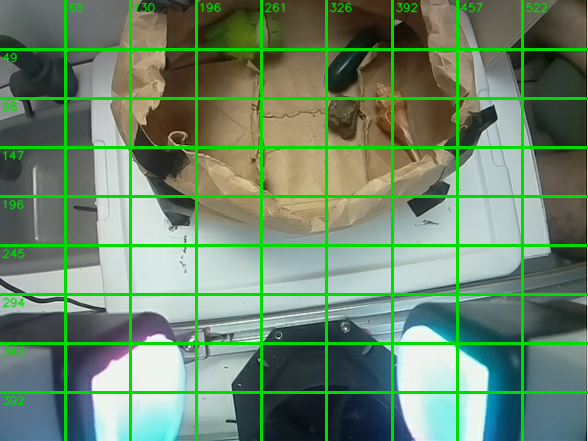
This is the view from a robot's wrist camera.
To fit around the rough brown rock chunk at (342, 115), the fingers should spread 2.8cm.
